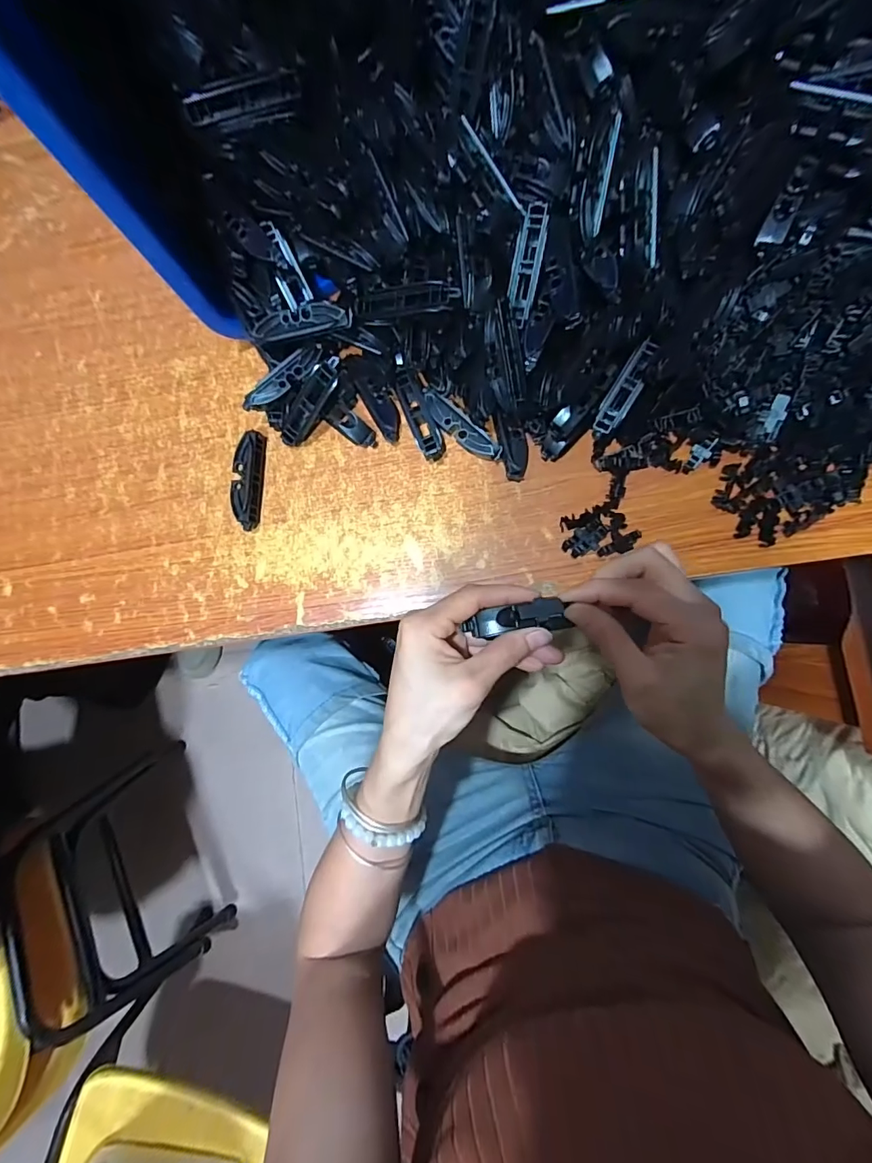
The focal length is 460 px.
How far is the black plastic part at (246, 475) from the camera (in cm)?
37.5
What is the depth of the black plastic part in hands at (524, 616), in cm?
26.4
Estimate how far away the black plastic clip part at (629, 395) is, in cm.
33.4
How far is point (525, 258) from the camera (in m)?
0.31
